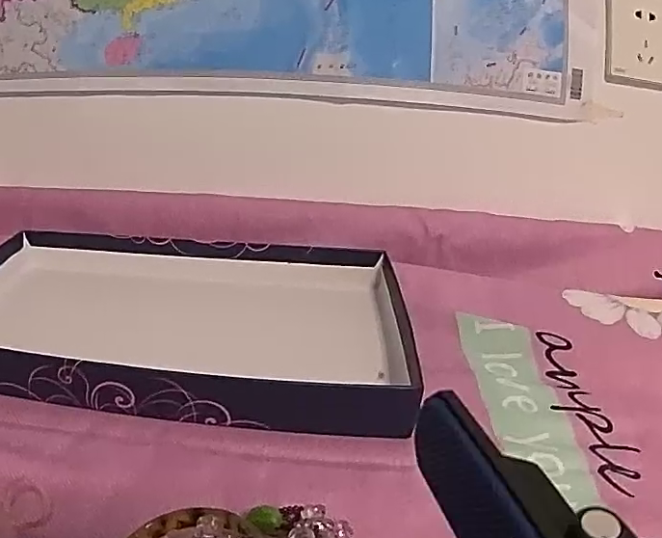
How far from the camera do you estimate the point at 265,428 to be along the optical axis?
293 mm

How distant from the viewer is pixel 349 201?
1.778ft

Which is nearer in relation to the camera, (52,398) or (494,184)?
(52,398)

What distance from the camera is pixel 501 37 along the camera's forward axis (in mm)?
493

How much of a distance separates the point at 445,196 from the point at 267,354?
26.0 centimetres

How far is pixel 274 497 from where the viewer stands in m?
0.250

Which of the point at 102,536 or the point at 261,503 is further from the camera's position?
the point at 261,503

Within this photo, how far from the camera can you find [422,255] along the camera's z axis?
1.739 ft

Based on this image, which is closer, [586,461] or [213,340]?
[586,461]

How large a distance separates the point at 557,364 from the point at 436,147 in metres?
0.238

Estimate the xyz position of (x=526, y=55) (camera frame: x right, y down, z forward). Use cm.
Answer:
(18.9, -18.7, 49.8)

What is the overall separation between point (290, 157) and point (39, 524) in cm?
38.9

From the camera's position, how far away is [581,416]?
1.046 ft

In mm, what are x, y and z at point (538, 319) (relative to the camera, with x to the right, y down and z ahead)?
(158, 38, 427)

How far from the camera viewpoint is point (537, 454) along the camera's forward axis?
28.9cm

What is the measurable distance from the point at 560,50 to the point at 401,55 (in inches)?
6.14

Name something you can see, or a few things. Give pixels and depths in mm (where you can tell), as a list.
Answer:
- dark blue shallow box (169, 397): 285 mm
- pale pink ring (14, 513)

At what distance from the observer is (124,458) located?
0.259 metres
